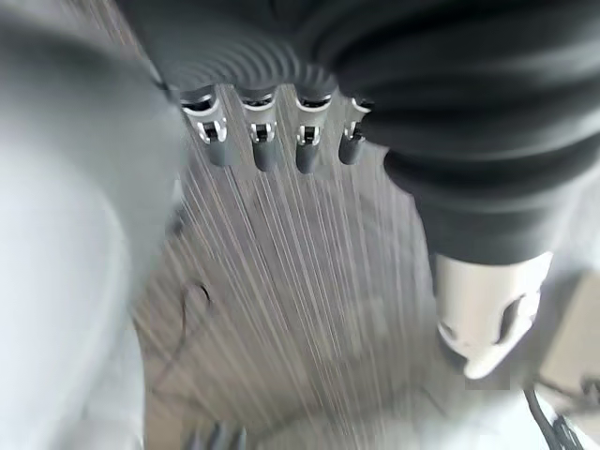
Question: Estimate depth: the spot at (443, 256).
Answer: 10.1 centimetres

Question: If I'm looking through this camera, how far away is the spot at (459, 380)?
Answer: 163.0 centimetres

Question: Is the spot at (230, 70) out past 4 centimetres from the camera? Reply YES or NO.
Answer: YES

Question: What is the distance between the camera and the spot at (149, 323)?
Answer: 80.7 centimetres

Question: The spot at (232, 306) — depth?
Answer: 86.1 centimetres

